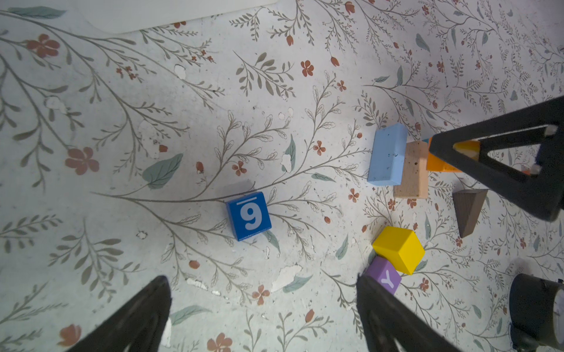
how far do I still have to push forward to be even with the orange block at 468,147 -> Something like 4.2 inches.
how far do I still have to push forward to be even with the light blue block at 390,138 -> Something like 5.7 inches.
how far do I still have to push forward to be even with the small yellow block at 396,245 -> Something like 3.3 inches.
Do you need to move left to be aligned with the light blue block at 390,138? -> No
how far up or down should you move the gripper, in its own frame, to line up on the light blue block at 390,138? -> Shift 1.0 inches up.
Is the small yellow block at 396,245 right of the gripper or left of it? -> It's right for the small yellow block at 396,245.
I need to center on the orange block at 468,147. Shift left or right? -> From what I can see, right.
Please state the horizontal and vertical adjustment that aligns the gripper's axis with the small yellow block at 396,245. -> You'd move 5.2 inches right and 2.4 inches down.
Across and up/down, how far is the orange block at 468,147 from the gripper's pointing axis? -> Go 7.4 inches right and 1.1 inches up.
